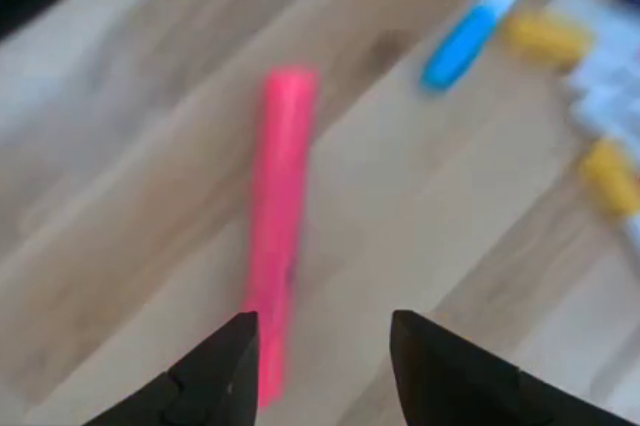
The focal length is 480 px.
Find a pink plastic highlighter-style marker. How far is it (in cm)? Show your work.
Position in the image: (280, 167)
Edges: (251, 234), (298, 239)
Span in pixels = √((298 - 251)² + (239 - 234)²) = 47 px
Physical span ≈ 1.7 cm
Depth = focal length · physical span / span in pixels = 480 · 1.7 / 47 = 17.4 cm
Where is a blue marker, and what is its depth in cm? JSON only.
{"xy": [454, 55], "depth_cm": 18.3}
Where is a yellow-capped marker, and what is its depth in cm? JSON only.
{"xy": [609, 176], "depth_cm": 21.3}
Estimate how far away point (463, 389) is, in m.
0.07
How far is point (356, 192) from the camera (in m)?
0.19
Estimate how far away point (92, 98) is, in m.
0.16
